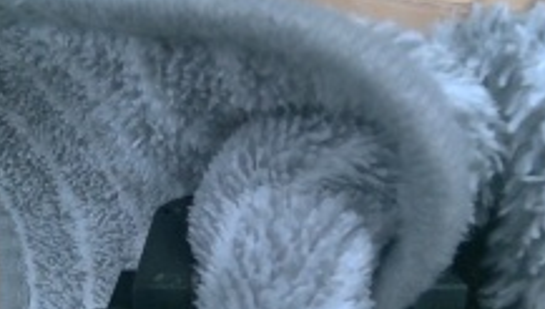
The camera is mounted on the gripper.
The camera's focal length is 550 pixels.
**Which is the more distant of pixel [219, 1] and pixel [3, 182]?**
Pixel [3, 182] is further.

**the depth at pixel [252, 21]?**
Maybe 80 millimetres.

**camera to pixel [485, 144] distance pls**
It's 83 millimetres away.

